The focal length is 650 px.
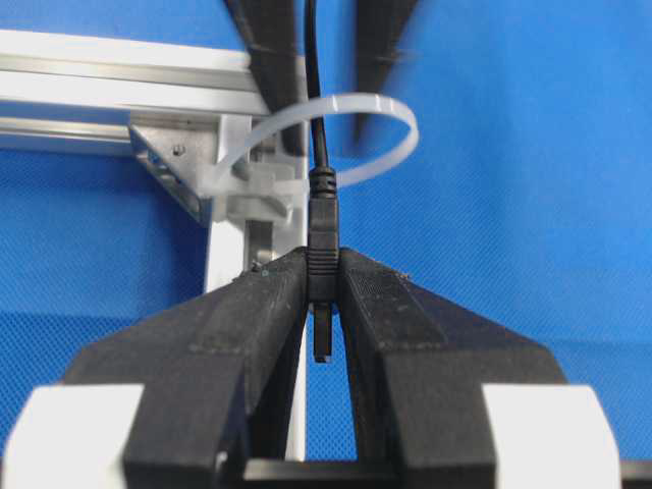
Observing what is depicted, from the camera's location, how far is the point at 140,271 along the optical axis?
213mm

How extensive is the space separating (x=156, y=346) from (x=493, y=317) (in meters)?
0.170

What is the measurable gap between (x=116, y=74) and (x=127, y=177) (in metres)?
0.036

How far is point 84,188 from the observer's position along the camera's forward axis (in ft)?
0.744

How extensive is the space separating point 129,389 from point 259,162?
143 mm

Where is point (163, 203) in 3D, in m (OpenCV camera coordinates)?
(-0.053, -0.013, 0.227)

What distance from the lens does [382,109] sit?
0.163m

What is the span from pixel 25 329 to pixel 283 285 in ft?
0.384

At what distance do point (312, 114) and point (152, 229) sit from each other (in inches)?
3.27

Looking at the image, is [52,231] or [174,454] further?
[52,231]

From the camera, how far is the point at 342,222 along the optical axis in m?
0.236

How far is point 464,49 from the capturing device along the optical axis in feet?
0.944

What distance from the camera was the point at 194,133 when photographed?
0.216 metres

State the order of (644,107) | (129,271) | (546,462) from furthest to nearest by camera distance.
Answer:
(644,107), (129,271), (546,462)

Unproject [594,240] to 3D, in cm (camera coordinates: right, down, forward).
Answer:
(10.8, 0.0, 24.9)

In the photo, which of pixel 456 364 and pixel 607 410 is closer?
pixel 456 364

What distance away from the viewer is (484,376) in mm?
71

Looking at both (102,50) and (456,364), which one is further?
(102,50)

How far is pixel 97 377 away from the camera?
72mm

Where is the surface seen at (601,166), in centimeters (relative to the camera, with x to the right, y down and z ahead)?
(11.9, -3.1, 26.8)

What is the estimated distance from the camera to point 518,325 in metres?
0.227

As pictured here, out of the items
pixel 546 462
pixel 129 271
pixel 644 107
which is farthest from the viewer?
pixel 644 107

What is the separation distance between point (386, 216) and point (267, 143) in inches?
2.18
